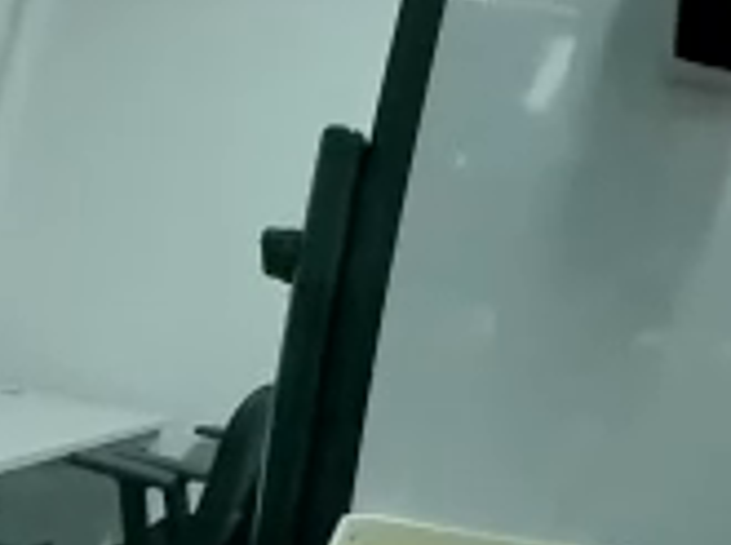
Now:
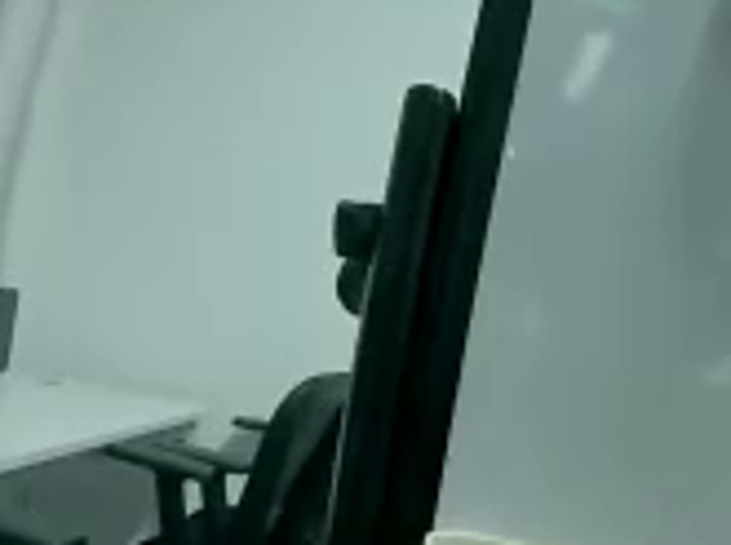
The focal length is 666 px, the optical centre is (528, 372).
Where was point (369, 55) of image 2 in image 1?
[320, 62]
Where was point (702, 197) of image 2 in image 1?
[586, 219]
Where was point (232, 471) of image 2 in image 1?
[192, 479]
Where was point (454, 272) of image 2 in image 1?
[364, 293]
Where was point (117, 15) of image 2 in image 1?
[78, 27]
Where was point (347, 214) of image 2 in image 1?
[273, 239]
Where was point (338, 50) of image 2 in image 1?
[292, 60]
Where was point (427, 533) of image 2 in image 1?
[341, 518]
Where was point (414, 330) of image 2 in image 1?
[329, 343]
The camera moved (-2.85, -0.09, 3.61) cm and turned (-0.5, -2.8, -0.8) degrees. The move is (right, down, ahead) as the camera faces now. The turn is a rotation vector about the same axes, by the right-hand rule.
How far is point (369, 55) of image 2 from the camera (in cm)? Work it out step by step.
Same point in image 1: (320, 62)
Lens distortion: too large to triangulate
Depth by eye ≈ 175.0 cm
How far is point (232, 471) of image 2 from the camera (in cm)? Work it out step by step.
Same point in image 1: (192, 479)
Lens distortion: too large to triangulate
Depth by eye ≈ 138.9 cm
